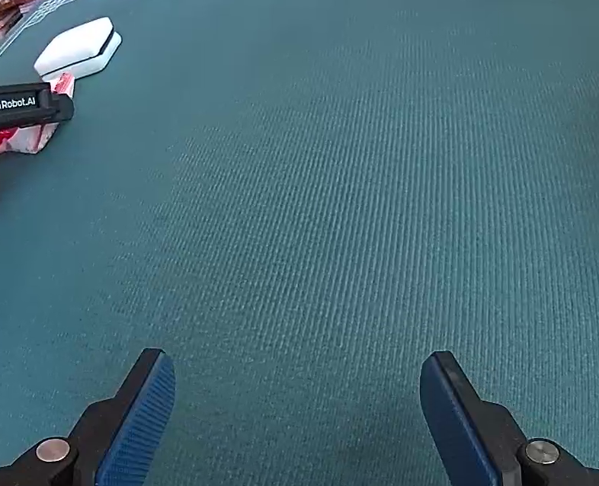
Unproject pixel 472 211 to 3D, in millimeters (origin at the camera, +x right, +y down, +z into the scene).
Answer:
(66, -12, 169)

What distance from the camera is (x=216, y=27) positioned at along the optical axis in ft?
1.024

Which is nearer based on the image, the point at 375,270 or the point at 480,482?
the point at 480,482

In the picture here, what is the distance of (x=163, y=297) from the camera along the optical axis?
0.179 meters

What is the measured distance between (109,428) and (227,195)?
0.446 ft

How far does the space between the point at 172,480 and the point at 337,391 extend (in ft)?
0.201

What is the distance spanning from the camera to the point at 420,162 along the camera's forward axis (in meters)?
0.190

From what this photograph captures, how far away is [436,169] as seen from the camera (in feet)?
0.608

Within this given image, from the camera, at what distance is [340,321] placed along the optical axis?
0.156 m

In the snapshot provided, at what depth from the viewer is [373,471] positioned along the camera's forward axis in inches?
4.88

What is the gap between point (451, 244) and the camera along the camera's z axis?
6.42 inches

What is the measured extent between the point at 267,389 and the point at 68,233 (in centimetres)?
13.7

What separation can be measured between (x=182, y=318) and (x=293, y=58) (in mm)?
168

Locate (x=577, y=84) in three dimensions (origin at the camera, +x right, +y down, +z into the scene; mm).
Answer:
(140, -79, 197)

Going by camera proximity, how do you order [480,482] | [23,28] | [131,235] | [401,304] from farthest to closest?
[23,28] > [131,235] > [401,304] > [480,482]

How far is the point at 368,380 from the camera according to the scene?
0.464ft

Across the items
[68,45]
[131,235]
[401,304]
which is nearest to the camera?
[401,304]

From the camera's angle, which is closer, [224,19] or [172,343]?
[172,343]

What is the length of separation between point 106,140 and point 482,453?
25.5cm

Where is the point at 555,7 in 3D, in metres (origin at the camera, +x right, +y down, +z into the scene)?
(0.166, -0.150, 0.241)

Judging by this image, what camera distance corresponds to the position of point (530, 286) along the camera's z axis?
0.145 meters

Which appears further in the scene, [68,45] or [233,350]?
[68,45]

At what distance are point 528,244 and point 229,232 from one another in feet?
0.385
